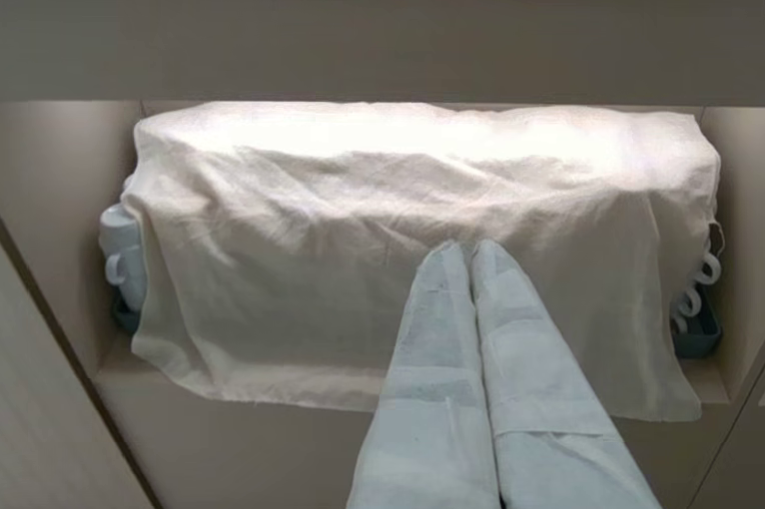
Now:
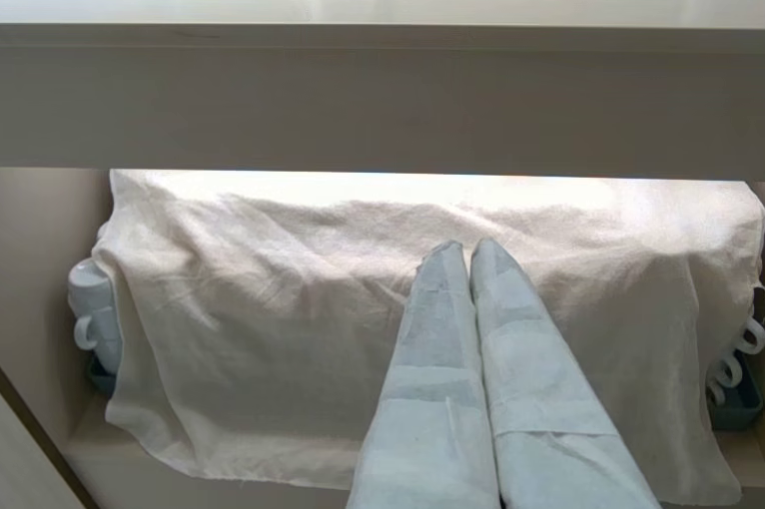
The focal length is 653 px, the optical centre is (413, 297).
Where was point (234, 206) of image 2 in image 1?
[247, 157]
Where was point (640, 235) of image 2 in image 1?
[608, 176]
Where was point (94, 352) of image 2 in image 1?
[120, 289]
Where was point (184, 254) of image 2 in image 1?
[203, 200]
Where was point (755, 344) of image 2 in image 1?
[711, 275]
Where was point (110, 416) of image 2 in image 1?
[135, 348]
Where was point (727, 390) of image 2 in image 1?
[689, 320]
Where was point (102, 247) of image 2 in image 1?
[129, 192]
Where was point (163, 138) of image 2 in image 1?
[198, 72]
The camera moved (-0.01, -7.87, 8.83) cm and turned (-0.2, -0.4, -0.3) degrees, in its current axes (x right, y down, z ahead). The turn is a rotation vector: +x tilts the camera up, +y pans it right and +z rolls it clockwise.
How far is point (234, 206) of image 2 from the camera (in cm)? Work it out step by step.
Match in image 1: (247, 157)
Lens distortion: small
Corrected for the turn = (247, 157) rotated by (0.2, 0.4, 0.3) degrees = (252, 154)
Disparity in y = 154 - 206 = -52 px
Pixels from centre = 154 - 297 = -143 px
Depth = (focal length * move down - pixels from centre * move ahead) / disparity = (653 * (-7.87) - (-143) * 8.83) / (-52) = (-5139.11 - (-1262.69)) / (-52) = -3876.42 / (-52) = 74.5 cm
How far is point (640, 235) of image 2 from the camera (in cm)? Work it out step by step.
Match in image 1: (608, 176)
Lens distortion: small
Corrected for the turn = (608, 176) rotated by (0.2, 0.4, 0.3) degrees = (614, 174)
Disparity in y = 174 - 235 = -61 px
Pixels from centre = 174 - 297 = -123 px
Depth = (focal length * move down - pixels from centre * move ahead) / disparity = (653 * (-7.87) - (-123) * 8.83) / (-61) = (-5139.11 - (-1086.09)) / (-61) = -4053.02 / (-61) = 66.4 cm
